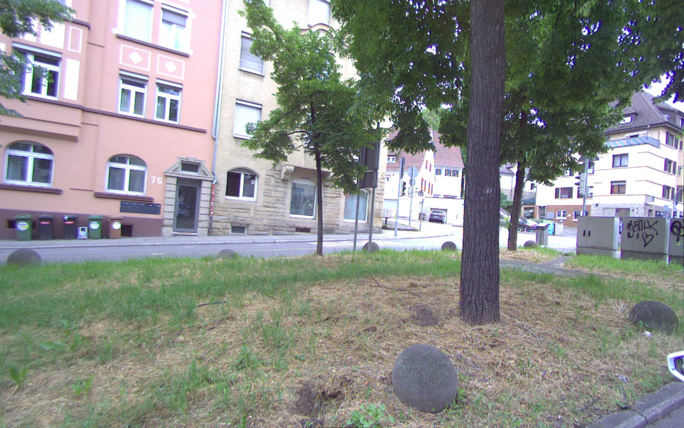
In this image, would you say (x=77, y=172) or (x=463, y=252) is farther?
(x=77, y=172)

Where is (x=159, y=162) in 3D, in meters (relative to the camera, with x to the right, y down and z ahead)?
(-8.28, -2.32, 15.63)

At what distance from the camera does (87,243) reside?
1245 centimetres

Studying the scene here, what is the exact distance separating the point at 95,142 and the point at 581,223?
62.9ft

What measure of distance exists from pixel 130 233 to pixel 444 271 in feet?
45.6

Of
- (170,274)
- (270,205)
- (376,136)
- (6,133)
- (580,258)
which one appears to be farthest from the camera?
(270,205)

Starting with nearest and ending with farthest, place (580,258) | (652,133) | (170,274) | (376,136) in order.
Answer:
(170,274), (376,136), (580,258), (652,133)

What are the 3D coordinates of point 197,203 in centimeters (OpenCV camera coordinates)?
(-702, -59, 1671)

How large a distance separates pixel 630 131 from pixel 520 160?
131 ft

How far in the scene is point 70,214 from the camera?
1357 cm

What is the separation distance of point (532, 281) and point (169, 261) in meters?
6.83

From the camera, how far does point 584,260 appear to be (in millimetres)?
9802

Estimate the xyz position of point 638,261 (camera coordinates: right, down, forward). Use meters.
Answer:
(7.66, 1.12, 9.14)

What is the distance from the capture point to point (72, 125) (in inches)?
549

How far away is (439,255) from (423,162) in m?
42.1

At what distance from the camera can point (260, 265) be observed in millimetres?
6703

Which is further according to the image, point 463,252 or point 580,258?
point 580,258

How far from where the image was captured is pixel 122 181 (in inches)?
598

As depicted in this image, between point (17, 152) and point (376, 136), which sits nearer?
point (376, 136)

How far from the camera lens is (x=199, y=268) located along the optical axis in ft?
19.9

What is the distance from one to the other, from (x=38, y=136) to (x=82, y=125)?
4.96 ft

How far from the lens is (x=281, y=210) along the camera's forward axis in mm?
18575

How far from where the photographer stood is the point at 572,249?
42.3 ft
